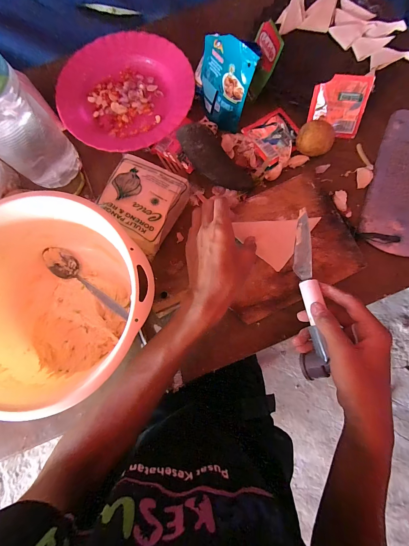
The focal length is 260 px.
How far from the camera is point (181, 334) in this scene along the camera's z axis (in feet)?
0.930

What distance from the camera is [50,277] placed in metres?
0.393

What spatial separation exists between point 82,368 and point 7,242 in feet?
0.634

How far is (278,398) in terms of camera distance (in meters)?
1.035

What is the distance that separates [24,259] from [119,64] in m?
0.372

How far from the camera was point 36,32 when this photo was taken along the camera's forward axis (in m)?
0.564

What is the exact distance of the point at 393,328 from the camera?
1.075 metres

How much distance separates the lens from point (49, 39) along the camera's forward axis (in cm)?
58.5

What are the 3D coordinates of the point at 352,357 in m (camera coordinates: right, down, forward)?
(0.145, 0.083, 0.251)

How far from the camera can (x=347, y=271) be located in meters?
0.358

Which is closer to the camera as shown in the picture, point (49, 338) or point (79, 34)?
point (49, 338)

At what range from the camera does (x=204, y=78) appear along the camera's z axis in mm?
386

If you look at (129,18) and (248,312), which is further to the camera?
(129,18)

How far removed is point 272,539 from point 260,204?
0.434 meters

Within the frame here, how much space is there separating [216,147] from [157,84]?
0.189 m

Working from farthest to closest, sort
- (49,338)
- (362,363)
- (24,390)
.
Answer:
1. (49,338)
2. (24,390)
3. (362,363)

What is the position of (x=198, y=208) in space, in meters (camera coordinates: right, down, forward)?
(-0.008, -0.084, 0.334)

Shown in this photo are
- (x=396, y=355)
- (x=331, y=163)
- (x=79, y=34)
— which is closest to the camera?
(x=331, y=163)

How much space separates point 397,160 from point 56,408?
0.561m

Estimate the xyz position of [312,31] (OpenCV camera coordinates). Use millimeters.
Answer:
(190, -424, 449)

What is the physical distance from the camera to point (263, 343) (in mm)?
358

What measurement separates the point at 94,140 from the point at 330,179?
1.226 ft

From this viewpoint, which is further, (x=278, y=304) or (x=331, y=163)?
(x=331, y=163)
